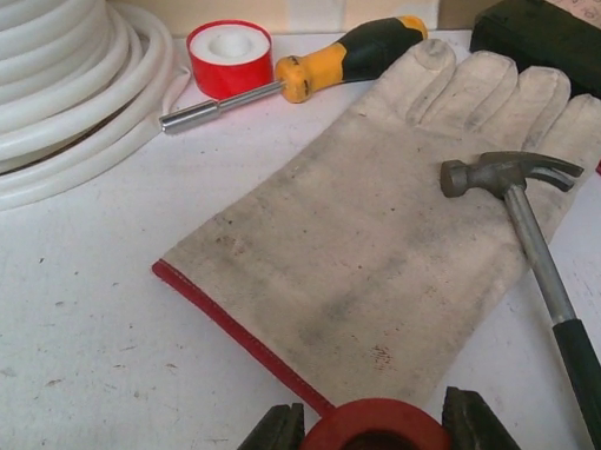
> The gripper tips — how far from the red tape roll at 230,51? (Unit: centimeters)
Approximately 25.6 cm.
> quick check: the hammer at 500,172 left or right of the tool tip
Right.
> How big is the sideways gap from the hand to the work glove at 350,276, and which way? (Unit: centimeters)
Left by 0.8 cm.
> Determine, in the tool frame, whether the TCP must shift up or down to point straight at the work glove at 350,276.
Down.
